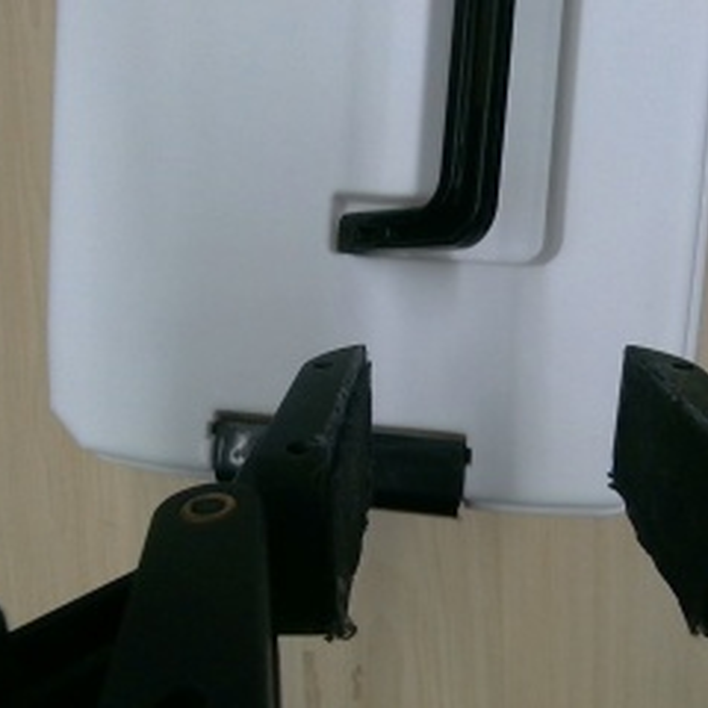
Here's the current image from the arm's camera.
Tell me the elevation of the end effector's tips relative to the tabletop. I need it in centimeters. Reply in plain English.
The drop is 19.5 centimeters.

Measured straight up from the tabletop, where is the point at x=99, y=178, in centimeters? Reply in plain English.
It's 14.7 centimeters up.

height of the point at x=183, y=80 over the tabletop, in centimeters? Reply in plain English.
It's 14.6 centimeters up.

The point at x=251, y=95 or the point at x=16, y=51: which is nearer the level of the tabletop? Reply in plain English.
The point at x=16, y=51 is lower.

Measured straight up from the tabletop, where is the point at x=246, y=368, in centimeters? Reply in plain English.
Its height is 14.5 centimeters.

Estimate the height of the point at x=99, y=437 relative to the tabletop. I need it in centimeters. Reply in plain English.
Its height is 14.5 centimeters.

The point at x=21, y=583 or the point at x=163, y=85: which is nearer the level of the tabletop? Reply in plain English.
The point at x=21, y=583 is lower.

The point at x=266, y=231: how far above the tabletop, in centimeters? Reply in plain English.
Its height is 14.6 centimeters.

